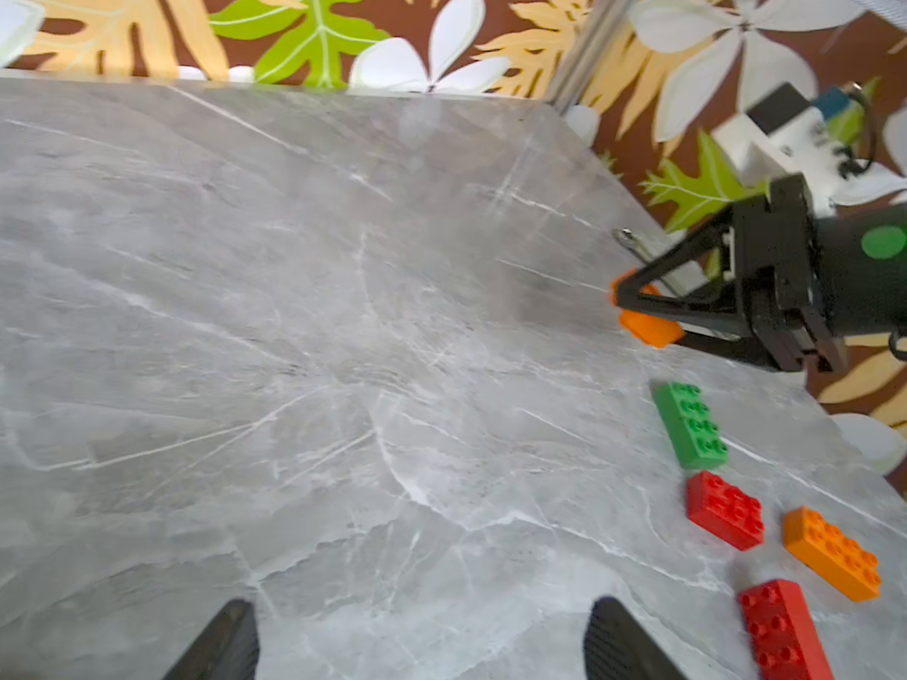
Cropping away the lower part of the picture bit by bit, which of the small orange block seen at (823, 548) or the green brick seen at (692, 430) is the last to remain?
the green brick
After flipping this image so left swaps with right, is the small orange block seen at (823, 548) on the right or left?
left
